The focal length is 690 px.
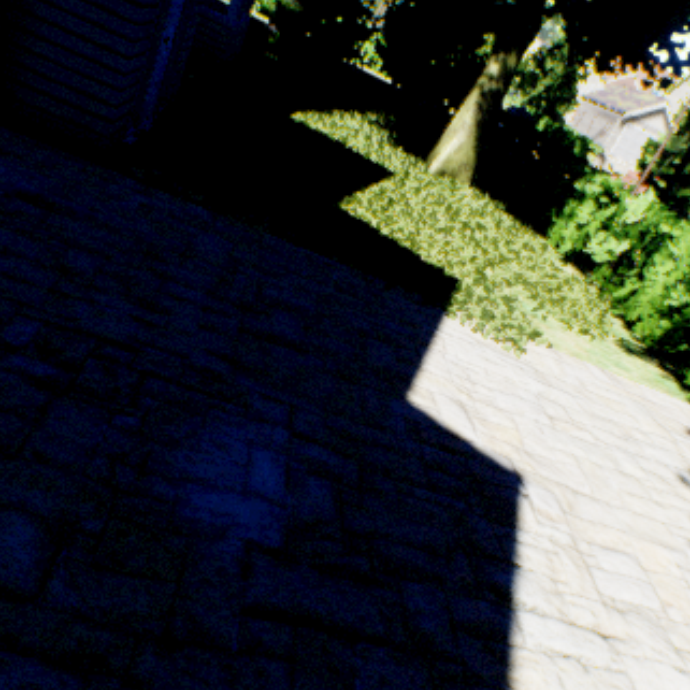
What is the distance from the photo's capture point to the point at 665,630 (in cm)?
411

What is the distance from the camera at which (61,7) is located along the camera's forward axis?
7109mm

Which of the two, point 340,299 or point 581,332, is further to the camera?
point 581,332

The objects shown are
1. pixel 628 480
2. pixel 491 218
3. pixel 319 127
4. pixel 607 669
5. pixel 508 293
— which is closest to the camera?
pixel 607 669

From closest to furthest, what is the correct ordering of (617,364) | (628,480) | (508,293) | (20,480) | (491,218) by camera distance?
(20,480) < (628,480) < (617,364) < (508,293) < (491,218)

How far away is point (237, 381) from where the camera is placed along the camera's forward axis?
4.70 m

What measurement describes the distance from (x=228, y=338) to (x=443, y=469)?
185 cm

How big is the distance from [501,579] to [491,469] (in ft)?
3.99

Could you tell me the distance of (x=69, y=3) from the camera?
23.3ft

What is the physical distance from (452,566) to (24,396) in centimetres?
250

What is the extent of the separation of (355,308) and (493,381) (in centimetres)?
152

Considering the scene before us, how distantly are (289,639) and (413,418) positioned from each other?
8.34 feet

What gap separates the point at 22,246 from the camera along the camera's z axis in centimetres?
516

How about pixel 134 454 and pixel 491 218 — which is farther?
pixel 491 218

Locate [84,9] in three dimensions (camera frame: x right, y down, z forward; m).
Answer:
(-2.50, -3.23, 7.12)

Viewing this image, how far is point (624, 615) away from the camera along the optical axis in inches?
161

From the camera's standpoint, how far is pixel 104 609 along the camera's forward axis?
2746 mm

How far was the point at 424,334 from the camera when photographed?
697 centimetres

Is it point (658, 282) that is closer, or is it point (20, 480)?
point (20, 480)

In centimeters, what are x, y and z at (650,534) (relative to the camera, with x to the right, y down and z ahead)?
(240, 149, 516)

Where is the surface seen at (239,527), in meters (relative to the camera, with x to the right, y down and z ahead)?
(-0.52, 0.93, 3.46)

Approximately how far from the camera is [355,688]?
2855 millimetres

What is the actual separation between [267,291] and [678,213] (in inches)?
1856
